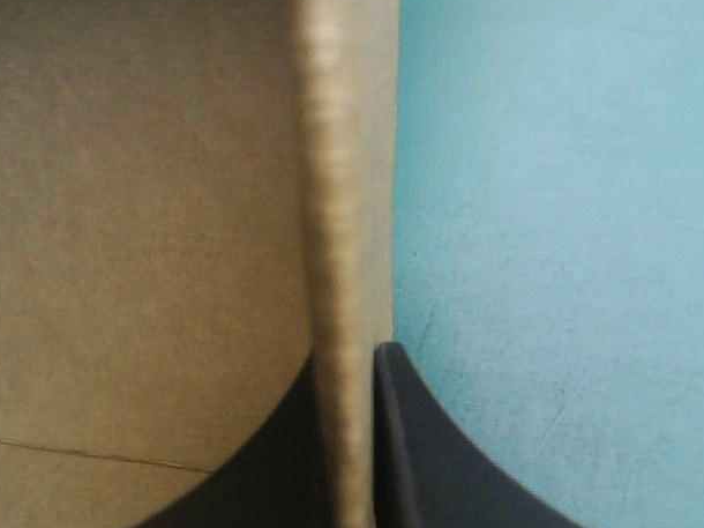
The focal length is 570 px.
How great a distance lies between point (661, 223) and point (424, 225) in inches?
5.66

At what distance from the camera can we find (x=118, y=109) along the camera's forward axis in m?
0.164

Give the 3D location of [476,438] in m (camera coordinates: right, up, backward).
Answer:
(0.068, -0.096, -0.322)

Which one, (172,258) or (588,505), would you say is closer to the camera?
(172,258)

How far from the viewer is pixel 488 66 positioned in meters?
0.416

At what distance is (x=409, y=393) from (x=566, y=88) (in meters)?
0.361

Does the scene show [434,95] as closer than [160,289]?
No

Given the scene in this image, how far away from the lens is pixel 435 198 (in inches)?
15.06

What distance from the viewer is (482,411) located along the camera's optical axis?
32.7 centimetres

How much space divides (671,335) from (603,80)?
0.181 meters

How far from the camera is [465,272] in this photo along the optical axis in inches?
14.16

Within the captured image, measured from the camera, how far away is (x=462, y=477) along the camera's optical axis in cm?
7.4

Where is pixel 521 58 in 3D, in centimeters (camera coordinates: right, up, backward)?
(12.4, 15.1, -41.4)

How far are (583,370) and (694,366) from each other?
5.8 cm

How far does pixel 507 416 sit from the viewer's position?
0.324 m

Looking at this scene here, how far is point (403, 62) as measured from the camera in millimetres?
427

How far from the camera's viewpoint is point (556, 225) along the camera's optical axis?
1.186 ft

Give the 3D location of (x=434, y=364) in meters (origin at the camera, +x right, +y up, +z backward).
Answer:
(0.049, -0.059, -0.341)

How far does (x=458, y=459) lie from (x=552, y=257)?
29.8 cm

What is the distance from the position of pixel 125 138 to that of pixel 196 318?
58 mm

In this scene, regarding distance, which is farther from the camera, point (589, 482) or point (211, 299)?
point (589, 482)
